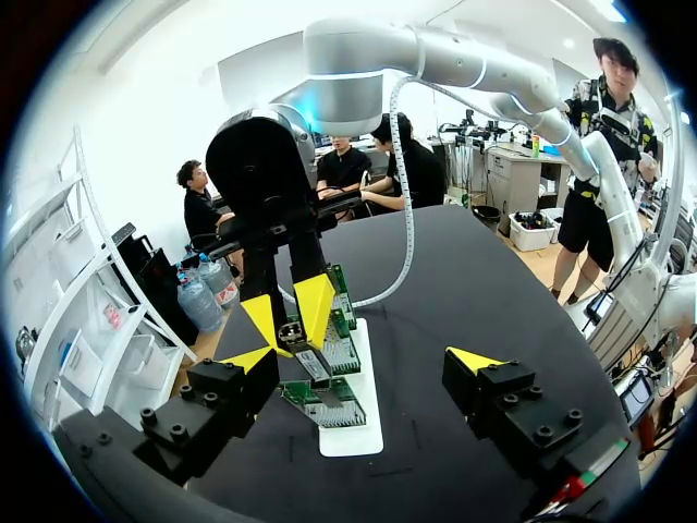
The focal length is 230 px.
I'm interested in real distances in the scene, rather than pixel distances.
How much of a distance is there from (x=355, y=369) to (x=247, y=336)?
252 millimetres

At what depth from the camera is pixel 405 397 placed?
0.885 ft

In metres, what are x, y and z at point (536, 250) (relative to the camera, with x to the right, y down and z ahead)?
(1.520, -0.141, 1.544)

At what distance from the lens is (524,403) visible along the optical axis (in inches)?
2.02

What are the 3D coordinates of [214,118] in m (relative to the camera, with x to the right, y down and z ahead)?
(-1.896, -1.929, 2.067)

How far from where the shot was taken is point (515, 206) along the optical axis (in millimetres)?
1612

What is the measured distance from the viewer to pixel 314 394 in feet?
0.555

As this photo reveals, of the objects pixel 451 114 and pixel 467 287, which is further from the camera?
pixel 451 114

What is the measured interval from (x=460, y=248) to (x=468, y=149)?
7.105ft

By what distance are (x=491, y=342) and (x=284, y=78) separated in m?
3.050

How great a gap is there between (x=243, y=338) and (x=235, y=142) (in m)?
0.398

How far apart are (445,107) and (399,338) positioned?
2.902 m

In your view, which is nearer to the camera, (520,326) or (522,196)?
(520,326)

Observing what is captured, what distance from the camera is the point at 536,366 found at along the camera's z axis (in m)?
0.244

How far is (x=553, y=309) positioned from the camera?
1.016 ft

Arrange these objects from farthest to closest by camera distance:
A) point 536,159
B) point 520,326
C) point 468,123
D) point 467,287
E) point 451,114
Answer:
1. point 451,114
2. point 468,123
3. point 536,159
4. point 467,287
5. point 520,326

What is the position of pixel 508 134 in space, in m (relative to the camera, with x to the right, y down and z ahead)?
(1.869, -1.662, 2.086)

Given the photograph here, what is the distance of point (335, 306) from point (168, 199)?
2.367 m

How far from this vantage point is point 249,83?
74.22 inches

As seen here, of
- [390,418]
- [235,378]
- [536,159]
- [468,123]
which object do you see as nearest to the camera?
[235,378]

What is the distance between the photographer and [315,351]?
5.27 inches

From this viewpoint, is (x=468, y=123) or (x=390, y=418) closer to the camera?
(x=390, y=418)

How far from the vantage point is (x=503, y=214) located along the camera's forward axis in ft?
5.636
